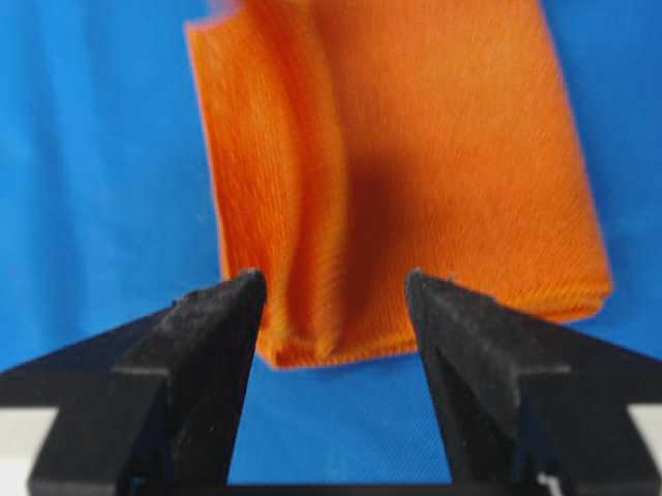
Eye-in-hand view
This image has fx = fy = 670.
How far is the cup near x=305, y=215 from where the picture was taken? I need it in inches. no cup in view
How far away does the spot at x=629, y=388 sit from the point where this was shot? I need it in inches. 3.2
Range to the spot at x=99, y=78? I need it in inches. 11.5
